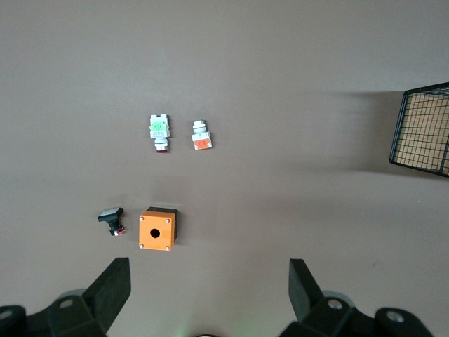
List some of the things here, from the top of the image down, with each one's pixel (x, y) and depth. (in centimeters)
- white electrical connector: [159, 124], 59.2 cm
- white electrical connector: [201, 139], 58.8 cm
- black wire basket: [421, 142], 56.6 cm
- black electrical switch: [111, 216], 62.7 cm
- orange box: [158, 226], 59.3 cm

